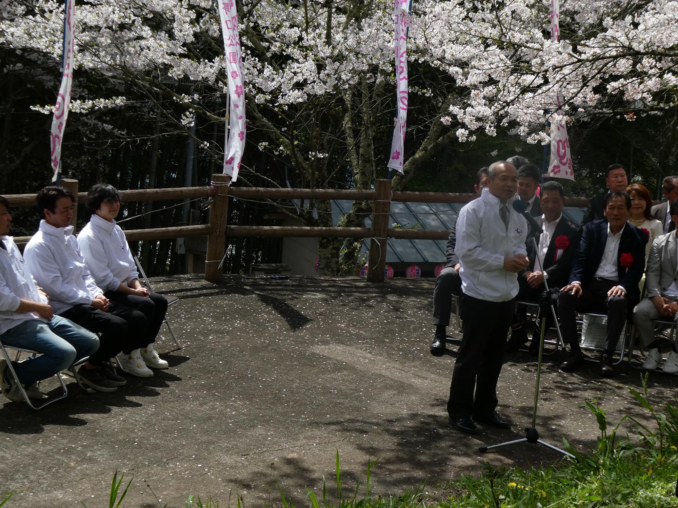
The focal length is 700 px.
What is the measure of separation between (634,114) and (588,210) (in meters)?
2.08

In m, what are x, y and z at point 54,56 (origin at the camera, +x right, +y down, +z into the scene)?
(-4.27, -2.97, 10.46)

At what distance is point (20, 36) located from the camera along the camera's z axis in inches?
410

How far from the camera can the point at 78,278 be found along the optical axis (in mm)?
5027

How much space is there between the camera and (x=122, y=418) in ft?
14.5

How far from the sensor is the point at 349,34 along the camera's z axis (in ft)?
35.3

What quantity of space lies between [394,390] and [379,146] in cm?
1004

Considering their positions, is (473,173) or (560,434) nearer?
(560,434)

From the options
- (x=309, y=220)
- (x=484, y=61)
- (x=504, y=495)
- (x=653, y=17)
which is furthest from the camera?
(x=309, y=220)

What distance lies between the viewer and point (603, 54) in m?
5.93

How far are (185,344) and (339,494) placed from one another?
3.24 meters

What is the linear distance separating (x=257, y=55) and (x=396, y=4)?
4.05 meters

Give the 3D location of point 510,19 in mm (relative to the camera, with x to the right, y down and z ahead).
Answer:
(2592, -3545, 10531)

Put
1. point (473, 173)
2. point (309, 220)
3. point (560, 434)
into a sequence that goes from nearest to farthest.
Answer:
point (560, 434) < point (309, 220) < point (473, 173)

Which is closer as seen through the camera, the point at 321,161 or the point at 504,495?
the point at 504,495

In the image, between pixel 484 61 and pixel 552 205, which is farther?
pixel 484 61

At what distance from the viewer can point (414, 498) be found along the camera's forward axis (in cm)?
338

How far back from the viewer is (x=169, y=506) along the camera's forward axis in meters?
3.26

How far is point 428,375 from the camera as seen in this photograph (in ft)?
18.8

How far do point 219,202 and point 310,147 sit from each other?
3.88 m

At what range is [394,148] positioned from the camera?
887 cm

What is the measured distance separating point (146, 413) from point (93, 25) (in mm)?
8196

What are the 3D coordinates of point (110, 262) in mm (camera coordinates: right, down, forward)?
(-1806, 65, 5500)
